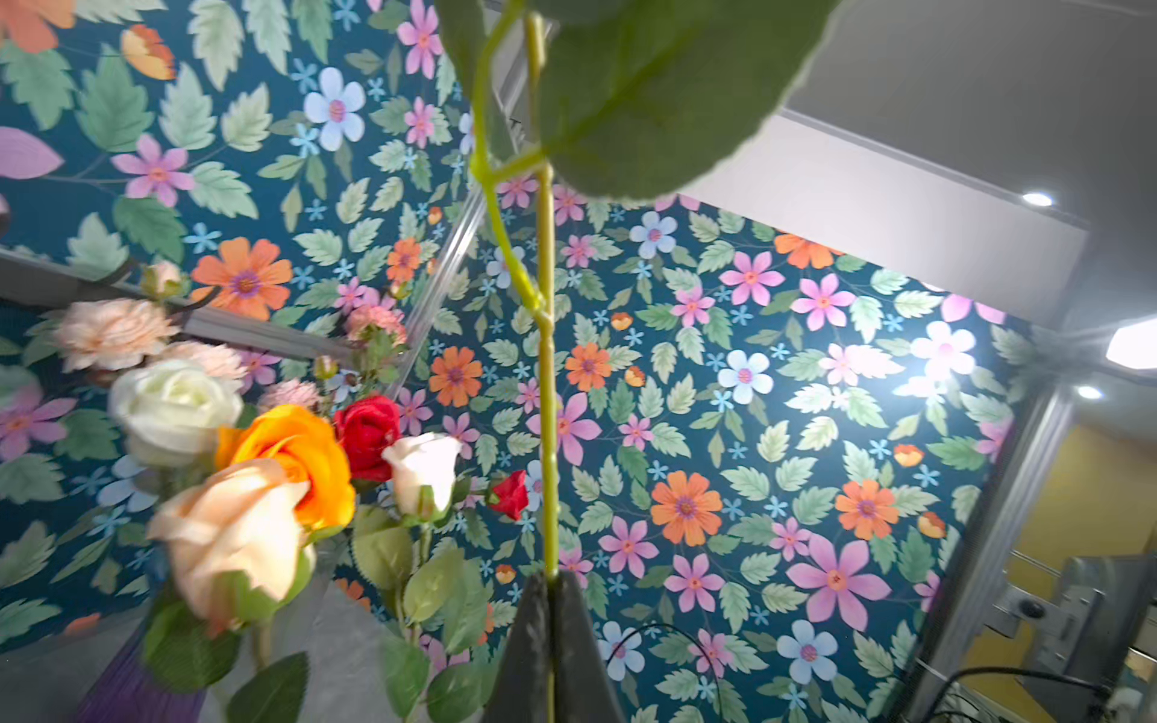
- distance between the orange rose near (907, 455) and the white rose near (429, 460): 75.6 centimeters
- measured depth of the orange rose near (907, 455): 64.7 centimeters
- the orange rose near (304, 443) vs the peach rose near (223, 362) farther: The peach rose
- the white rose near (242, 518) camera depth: 15.3 centimeters
